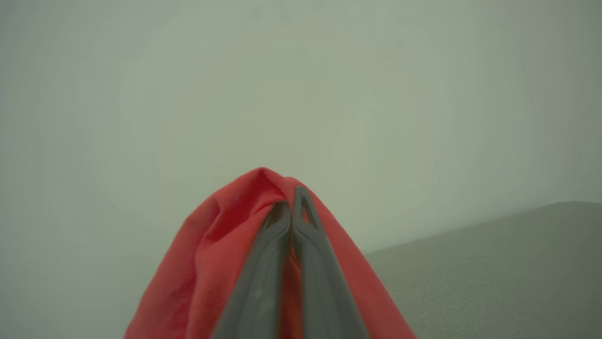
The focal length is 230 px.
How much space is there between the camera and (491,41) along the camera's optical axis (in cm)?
45.6

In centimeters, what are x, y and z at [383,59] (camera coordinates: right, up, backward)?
(15.0, 24.6, -44.0)

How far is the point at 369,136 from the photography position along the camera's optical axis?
494mm

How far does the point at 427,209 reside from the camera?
0.545 meters

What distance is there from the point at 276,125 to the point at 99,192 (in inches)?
13.65

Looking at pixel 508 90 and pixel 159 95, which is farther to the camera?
pixel 508 90

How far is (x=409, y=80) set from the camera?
1.509 feet

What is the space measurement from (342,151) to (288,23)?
254mm

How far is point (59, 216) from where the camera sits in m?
0.407

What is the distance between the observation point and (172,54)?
1.229 ft

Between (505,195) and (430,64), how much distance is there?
367mm

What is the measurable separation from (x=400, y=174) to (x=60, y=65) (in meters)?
0.644

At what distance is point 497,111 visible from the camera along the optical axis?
50.6 cm

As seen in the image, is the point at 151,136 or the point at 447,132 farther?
the point at 447,132

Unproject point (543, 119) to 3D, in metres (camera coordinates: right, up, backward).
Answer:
(0.557, 0.163, -0.518)

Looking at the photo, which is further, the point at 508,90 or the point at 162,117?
the point at 508,90

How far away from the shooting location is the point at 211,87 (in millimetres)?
407

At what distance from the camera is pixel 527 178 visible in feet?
1.860

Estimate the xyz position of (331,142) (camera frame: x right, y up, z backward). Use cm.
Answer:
(5.9, 9.7, -49.0)

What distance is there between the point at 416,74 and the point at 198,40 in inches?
15.91

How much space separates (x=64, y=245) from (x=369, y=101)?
2.133ft
